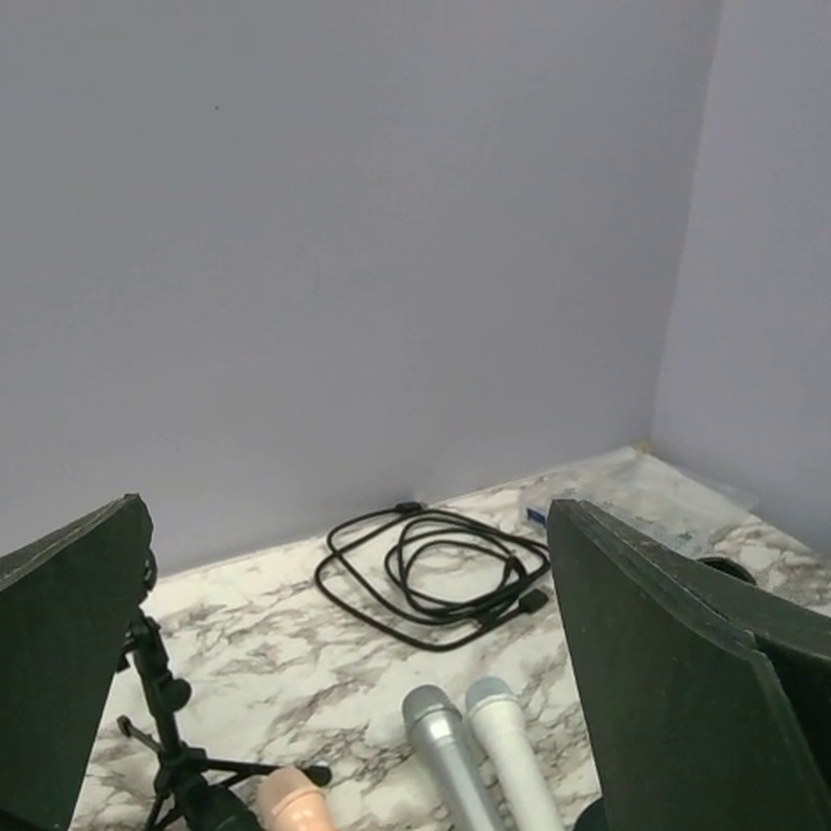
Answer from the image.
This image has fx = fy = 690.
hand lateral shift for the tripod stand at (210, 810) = 11.7cm to the left.
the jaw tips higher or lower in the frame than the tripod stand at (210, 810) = Higher.
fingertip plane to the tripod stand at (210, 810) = 2.6cm.
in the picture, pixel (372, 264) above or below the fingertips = Above.
